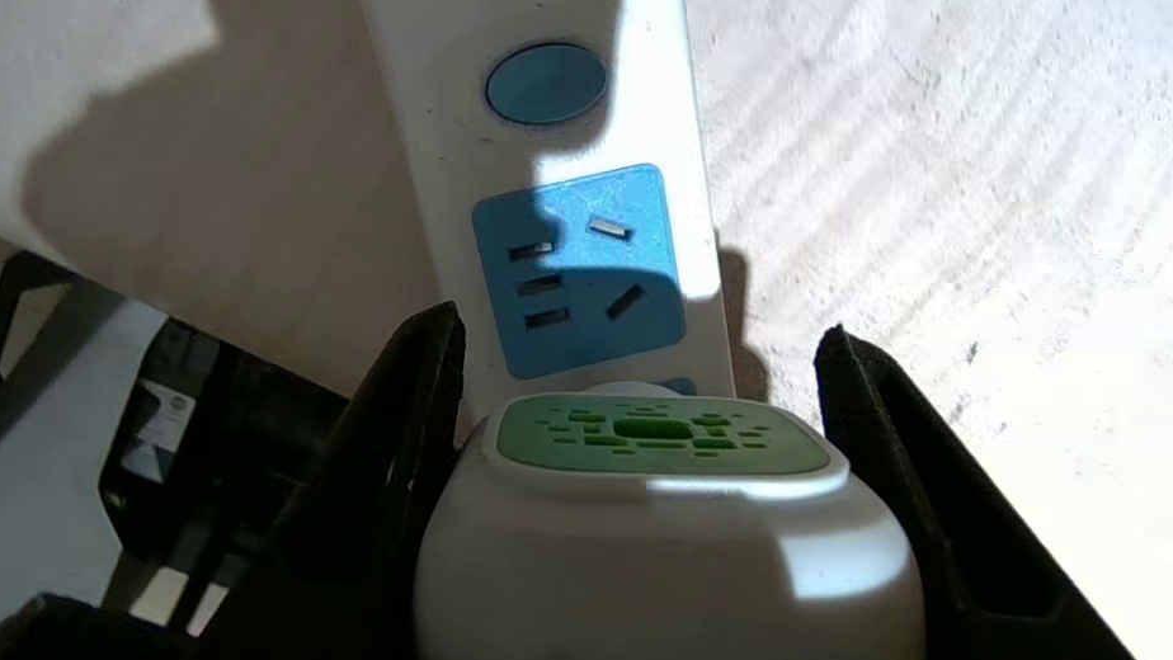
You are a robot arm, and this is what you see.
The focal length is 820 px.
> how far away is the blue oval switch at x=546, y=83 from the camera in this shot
0.137 m.
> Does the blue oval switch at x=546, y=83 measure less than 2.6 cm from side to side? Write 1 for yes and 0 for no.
1
